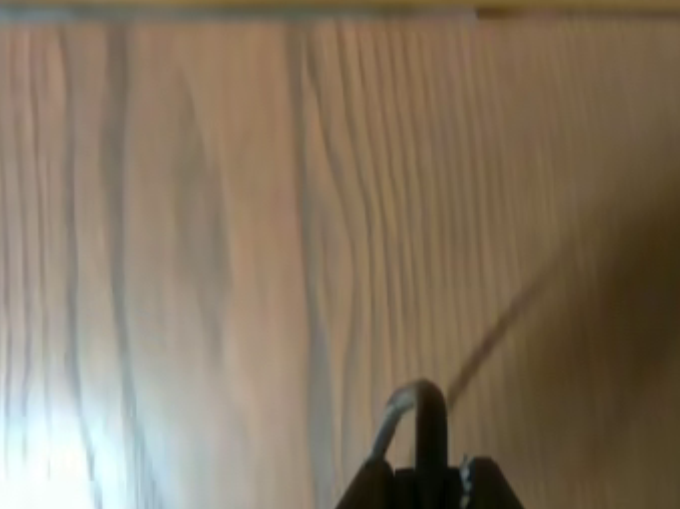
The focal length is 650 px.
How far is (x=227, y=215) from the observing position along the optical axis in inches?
10.24

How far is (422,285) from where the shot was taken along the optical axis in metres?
0.26

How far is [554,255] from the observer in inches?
10.31

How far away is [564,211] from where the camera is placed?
26.5 centimetres

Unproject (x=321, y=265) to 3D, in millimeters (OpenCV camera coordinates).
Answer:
(-6, 4, 258)

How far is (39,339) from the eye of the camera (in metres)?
0.25

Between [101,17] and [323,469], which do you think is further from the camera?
[101,17]

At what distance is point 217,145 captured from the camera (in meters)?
0.27

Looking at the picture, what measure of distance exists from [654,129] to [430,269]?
12.1 centimetres

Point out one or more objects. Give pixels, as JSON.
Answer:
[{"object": "black cable", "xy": [432, 423]}]

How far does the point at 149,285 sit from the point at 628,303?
19.1 centimetres

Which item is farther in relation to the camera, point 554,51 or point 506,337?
point 554,51

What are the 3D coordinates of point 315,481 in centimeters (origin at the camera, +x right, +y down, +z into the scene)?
(-0.8, 8.4, 24.3)

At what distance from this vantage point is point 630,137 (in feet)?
0.90

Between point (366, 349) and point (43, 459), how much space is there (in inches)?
4.69

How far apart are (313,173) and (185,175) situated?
49 millimetres

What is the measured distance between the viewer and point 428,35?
0.28m
